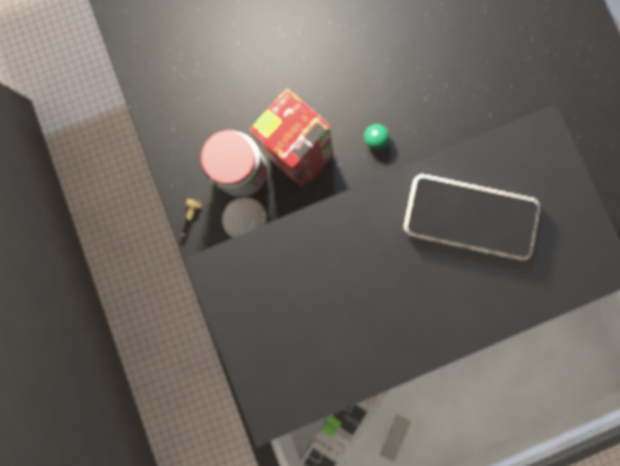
Identify the one closer to the camera: the phone at pixel <472, 216> or the ball at pixel <243, 216>.
the phone
how far away is the box at pixel <295, 137> from the camera in this shot
925 mm
How far is point <458, 366> from me, looking through this camera?
964 mm
How much distance separates the camera from point <68, 131>?
1816 mm
What's farther from the viewpoint: point <514, 374> or point <226, 55>?
point <226, 55>
Depth to point <24, 455>, please.
1189 mm
Distance between the box at pixel <295, 137> and the ball at pixel <243, 216> please
197 mm
Work out how far the jar at pixel <234, 163> is from the camera's viewpoint.
1015 mm
